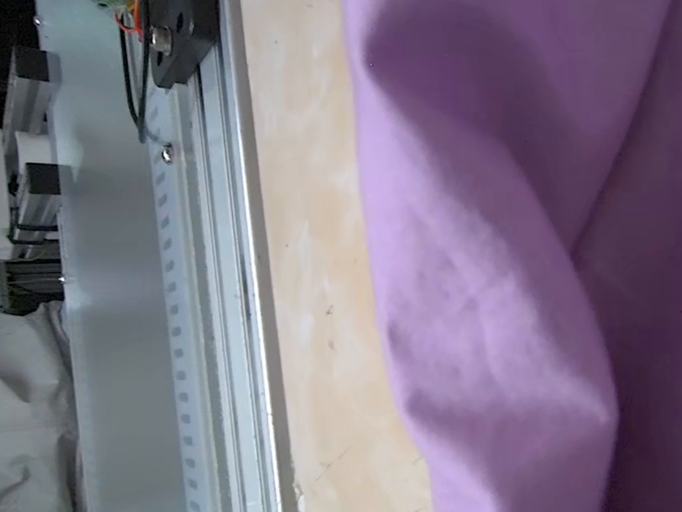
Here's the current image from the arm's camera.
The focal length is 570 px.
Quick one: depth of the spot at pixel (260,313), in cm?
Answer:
24.1
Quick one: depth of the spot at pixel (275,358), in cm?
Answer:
23.4
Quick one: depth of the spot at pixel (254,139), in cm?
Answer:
24.7
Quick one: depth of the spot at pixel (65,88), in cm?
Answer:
64.8
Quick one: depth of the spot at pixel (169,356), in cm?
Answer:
35.5
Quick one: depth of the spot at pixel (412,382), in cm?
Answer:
7.8
